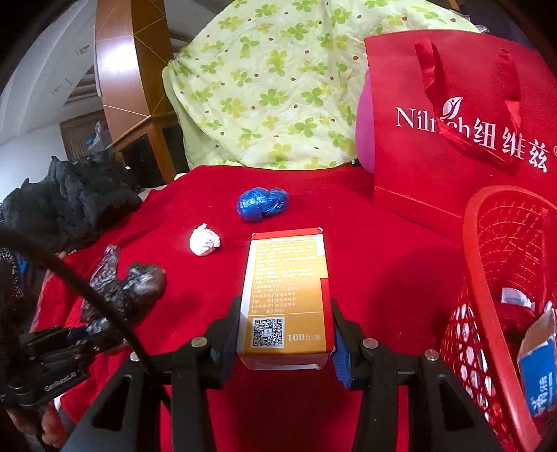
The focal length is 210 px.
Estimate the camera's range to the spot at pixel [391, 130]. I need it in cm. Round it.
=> 28 cm
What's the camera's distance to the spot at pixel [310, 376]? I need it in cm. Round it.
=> 17 cm
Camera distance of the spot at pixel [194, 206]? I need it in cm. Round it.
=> 63 cm
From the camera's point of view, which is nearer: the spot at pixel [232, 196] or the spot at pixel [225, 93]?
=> the spot at pixel [232, 196]
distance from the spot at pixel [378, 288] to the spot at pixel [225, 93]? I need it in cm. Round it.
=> 106 cm
